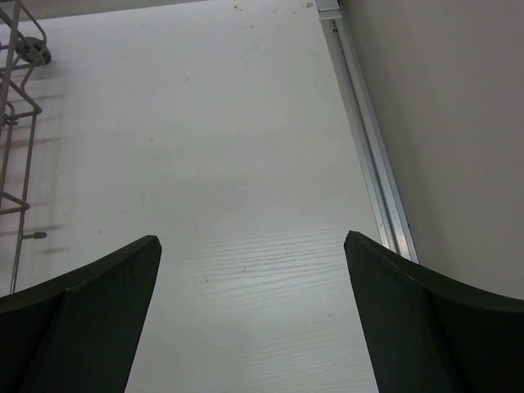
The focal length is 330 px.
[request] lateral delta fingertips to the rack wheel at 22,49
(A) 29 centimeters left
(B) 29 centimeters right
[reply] A
